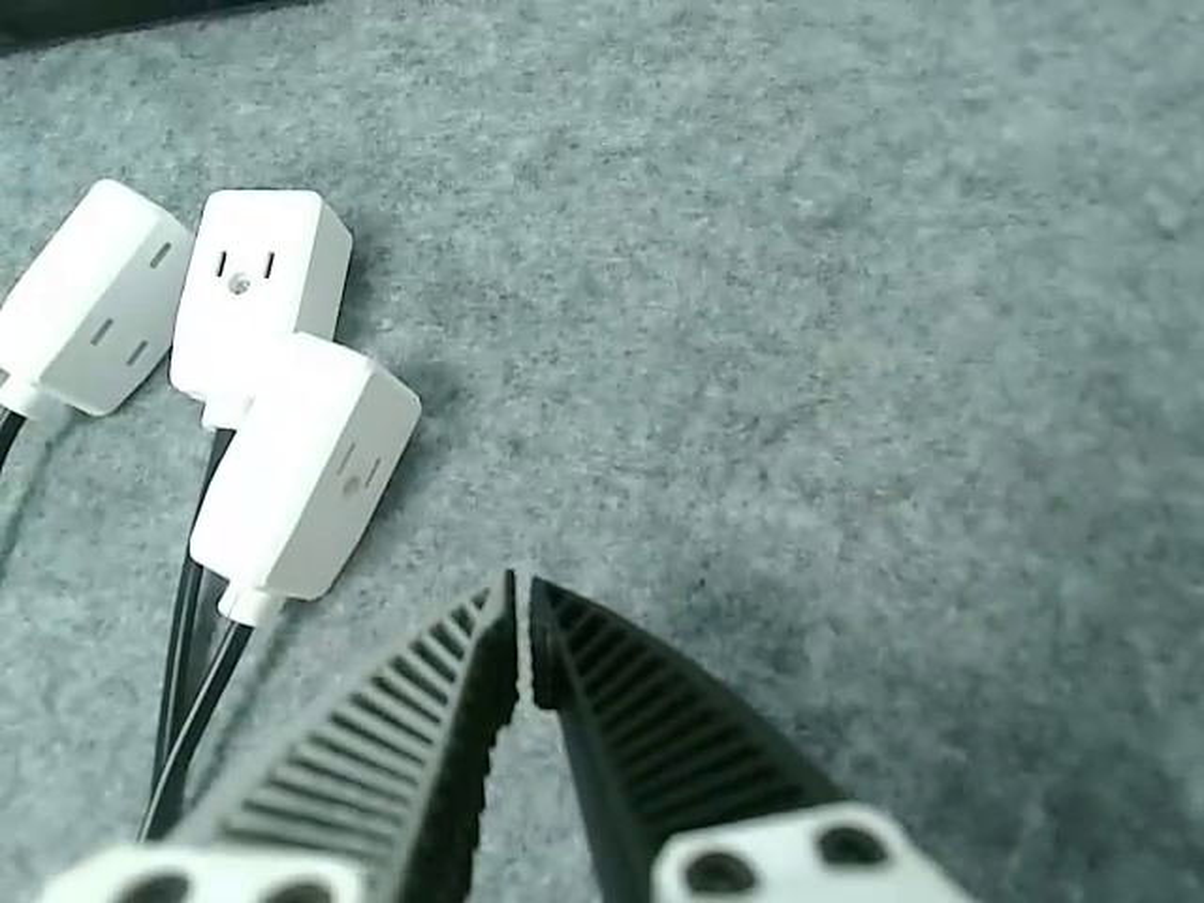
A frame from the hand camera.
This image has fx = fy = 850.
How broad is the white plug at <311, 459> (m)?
0.032 metres
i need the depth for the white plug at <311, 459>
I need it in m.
0.161 metres
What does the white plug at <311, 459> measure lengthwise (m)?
0.057 metres
